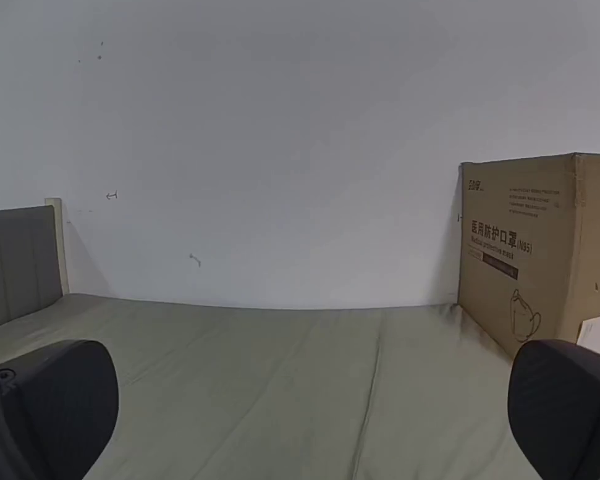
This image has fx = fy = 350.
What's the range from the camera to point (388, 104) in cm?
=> About 108.8 centimeters.
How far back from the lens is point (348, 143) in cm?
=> About 111.8 centimeters.
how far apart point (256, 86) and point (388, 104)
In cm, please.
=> About 45.6 centimeters.
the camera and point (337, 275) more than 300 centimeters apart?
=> No.
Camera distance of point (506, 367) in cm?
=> About 71.3 centimeters.
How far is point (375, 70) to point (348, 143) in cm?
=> About 27.5 centimeters.
